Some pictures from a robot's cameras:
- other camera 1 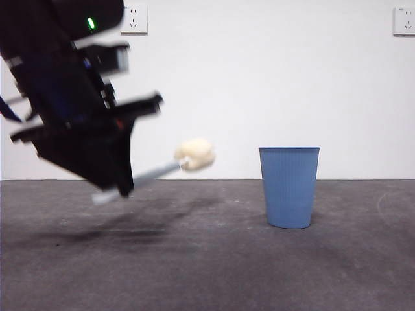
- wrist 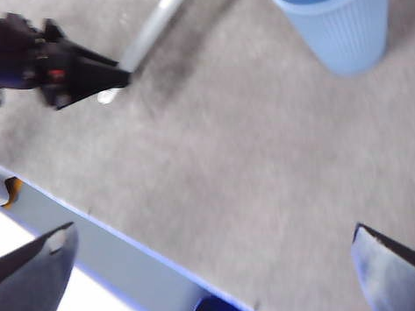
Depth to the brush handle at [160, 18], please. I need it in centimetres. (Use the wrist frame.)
46.9

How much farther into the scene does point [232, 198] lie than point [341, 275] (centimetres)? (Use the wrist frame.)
6.5

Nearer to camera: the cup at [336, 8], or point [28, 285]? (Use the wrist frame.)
point [28, 285]

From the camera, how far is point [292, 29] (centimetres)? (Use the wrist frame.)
39.0

